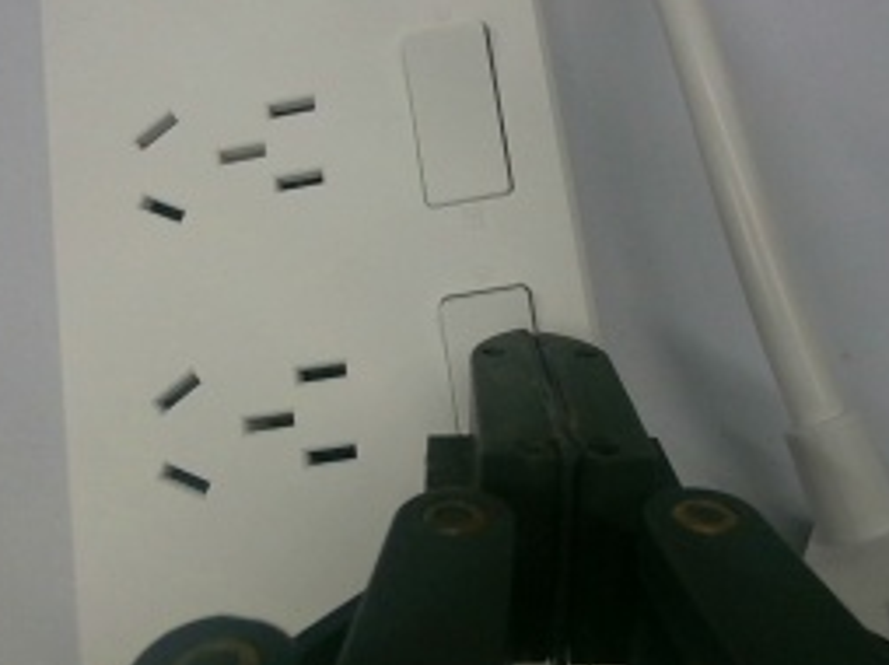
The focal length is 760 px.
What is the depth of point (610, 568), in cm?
7.6
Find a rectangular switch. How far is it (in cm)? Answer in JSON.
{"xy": [446, 54], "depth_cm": 12.1}
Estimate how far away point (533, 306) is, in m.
0.12
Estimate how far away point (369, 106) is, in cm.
12.2
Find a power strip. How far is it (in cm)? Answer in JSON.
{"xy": [313, 204], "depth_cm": 12.1}
